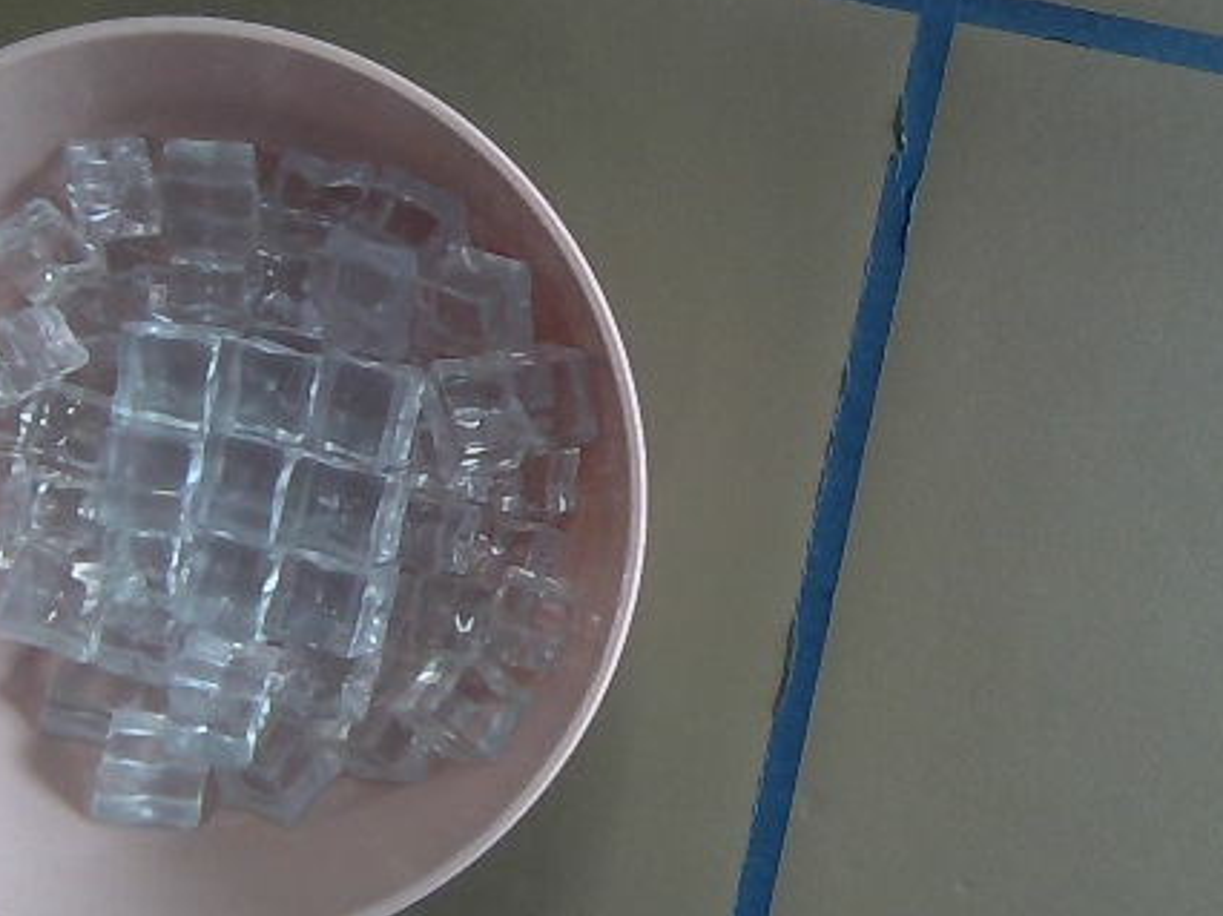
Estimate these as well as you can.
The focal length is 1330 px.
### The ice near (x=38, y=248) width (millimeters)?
Approximately 22 mm.

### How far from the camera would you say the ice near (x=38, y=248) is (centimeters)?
Looks like 32.7 cm.

